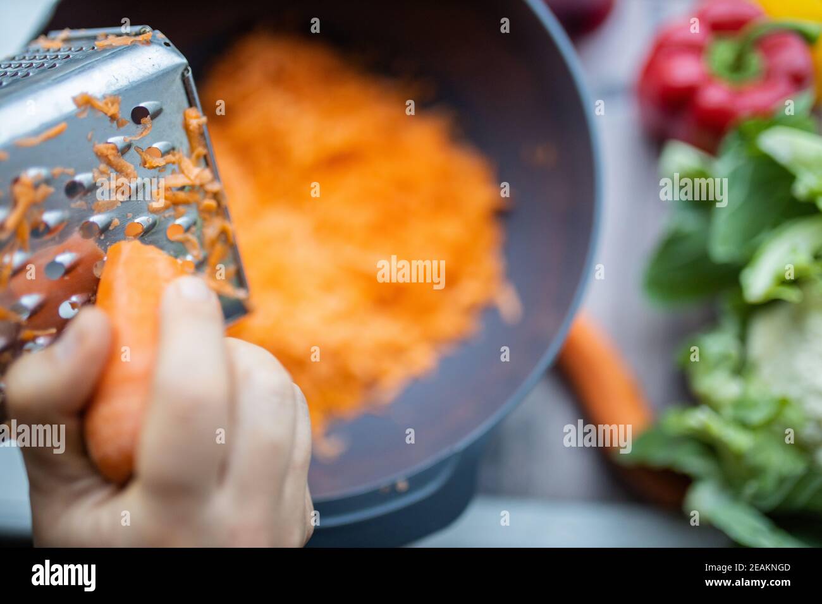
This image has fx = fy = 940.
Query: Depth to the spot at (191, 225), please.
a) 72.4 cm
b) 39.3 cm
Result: b)
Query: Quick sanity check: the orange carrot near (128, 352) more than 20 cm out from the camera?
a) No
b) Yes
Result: b)
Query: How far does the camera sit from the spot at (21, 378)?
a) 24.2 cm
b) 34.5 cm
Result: b)
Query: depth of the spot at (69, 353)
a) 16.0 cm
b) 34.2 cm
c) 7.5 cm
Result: b)
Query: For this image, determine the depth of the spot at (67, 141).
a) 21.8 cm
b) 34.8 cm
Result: b)
